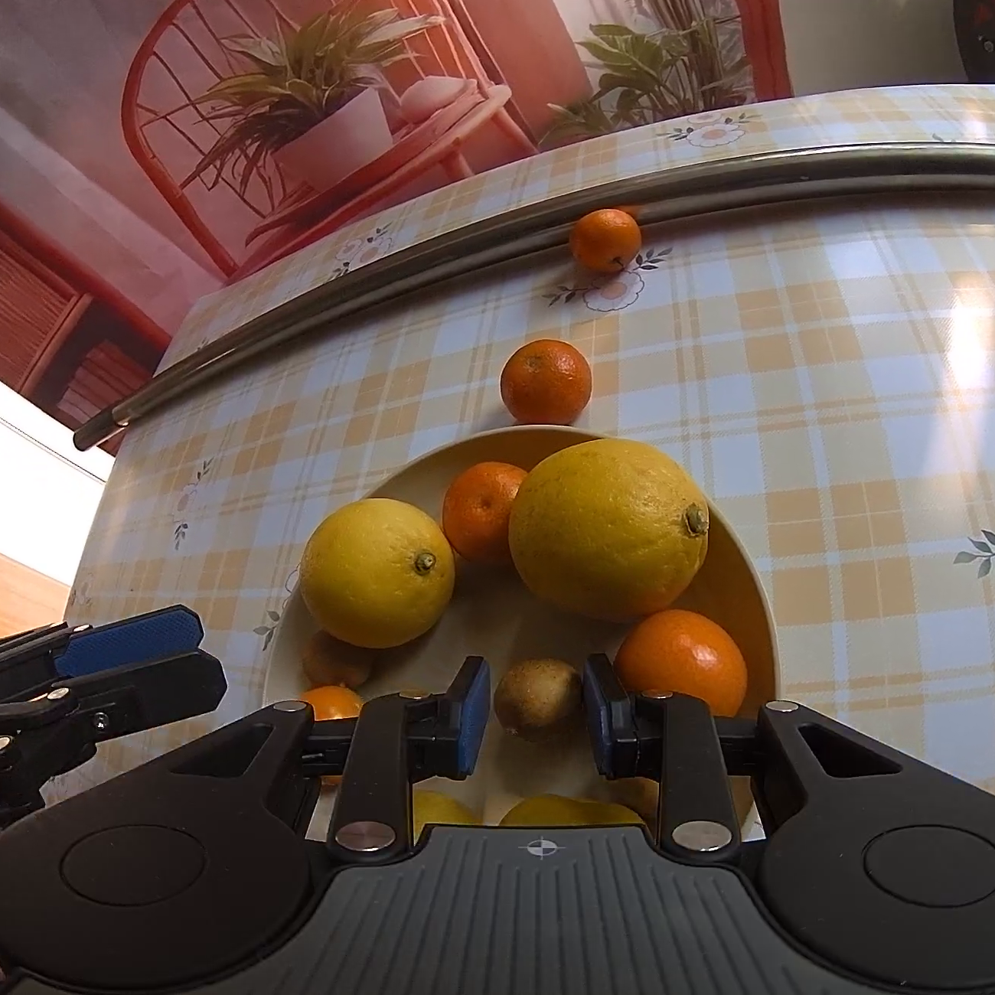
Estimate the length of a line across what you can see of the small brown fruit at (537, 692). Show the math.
Actual span ~ 2.1 cm
Edges: (537, 660), (537, 742)
Apparent span = 742 - 660 = 82 px
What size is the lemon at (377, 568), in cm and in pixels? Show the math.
Actual span ~ 5.3 cm
Edges: (377, 498), (377, 648)
Apparent span = 648 - 498 = 150 px
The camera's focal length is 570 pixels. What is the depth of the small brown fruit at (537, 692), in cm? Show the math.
Distance from the camera = focal length * actual span / apparent span = 570 * 2.1 / 82 = 14.6 cm
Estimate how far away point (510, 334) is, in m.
0.28
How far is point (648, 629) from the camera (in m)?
0.15
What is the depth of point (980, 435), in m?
0.16
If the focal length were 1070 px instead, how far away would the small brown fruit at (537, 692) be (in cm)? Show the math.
Distance from the camera = focal length * actual span / apparent span = 1070 * 2.1 / 82 = 27.4 cm
